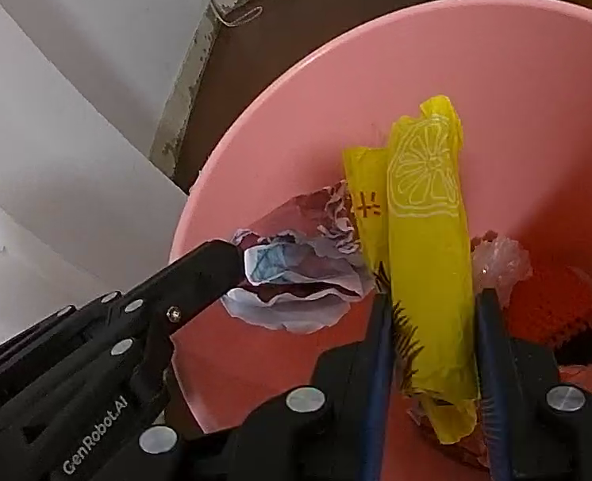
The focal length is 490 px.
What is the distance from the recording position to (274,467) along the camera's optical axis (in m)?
0.068

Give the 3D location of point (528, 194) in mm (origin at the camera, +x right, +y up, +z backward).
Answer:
(144, 27, -278)

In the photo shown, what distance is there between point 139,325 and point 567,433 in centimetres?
12.0

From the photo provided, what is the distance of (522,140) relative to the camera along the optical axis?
244mm

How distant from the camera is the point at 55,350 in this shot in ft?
0.540

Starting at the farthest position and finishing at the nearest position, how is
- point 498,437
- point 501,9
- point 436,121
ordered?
point 501,9 → point 436,121 → point 498,437

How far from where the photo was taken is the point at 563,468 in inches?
2.41

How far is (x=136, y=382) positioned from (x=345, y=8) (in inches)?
54.00

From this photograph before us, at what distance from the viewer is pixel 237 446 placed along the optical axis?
0.073 meters

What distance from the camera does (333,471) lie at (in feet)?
0.231

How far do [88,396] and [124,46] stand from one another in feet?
4.372

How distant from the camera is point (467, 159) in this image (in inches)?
10.81

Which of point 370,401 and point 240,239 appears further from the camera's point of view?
point 240,239

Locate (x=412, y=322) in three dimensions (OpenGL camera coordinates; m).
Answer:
(0.027, -0.020, -0.113)

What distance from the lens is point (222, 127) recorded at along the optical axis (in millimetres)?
1287

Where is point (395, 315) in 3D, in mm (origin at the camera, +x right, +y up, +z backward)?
(23, -18, -115)

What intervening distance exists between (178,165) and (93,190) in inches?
21.12

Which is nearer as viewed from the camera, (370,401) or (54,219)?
(370,401)

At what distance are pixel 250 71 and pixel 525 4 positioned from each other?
4.173ft

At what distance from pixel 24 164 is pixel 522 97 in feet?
2.299

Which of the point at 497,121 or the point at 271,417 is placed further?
the point at 497,121

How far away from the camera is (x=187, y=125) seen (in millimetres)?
1398

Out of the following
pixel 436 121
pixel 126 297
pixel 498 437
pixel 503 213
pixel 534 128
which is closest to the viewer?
pixel 498 437
